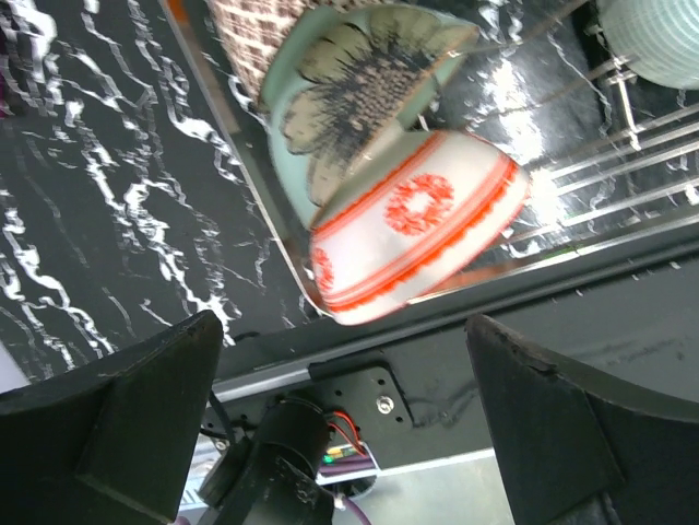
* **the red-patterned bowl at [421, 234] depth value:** 156 mm
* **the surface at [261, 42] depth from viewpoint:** 161 mm
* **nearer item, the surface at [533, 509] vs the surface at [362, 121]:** The surface at [533, 509]
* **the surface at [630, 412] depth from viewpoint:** 67 mm
